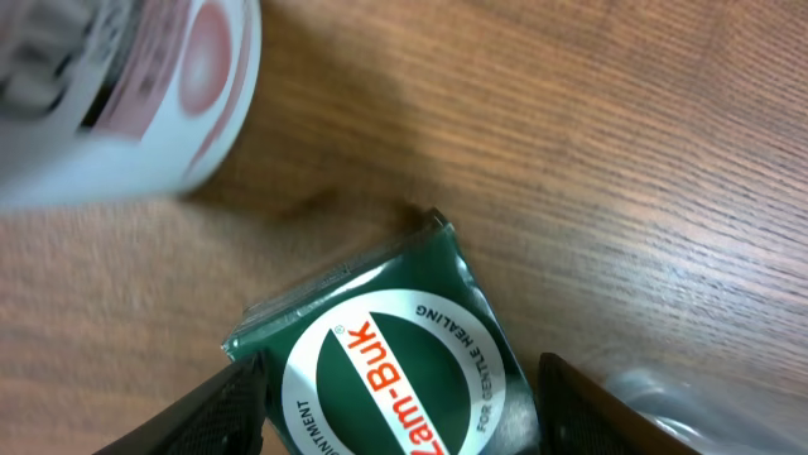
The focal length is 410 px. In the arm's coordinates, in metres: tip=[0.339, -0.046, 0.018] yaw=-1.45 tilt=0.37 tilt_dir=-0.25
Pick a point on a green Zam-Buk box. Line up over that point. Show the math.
Green Zam-Buk box: pixel (397, 378)
Where the gripper would land: (401, 373)
Error right in the picture ≈ -0.001 m
Error up in the picture ≈ -0.001 m
Picture right, in the arm's axes = (cos(yaw), sin(yaw)) = (cos(-1.45), sin(-1.45)) = (0.121, -0.993)
Picture up, in the arm's axes = (-sin(yaw), cos(yaw)) = (0.993, 0.121)
Move = error right × picture right + error up × picture up = -0.001 × (0.121, -0.993) + (-0.001) × (0.993, 0.121) = (-0.001, 0.001) m
Target = tip + move = (0.339, -0.046) + (-0.001, 0.001) = (0.338, -0.045) m
Distance to move = √((-0.001)² + 0.001²) = 0.001 m
Lined up before the move (within 0.02 m)? 0.001 < 0.02, so yes
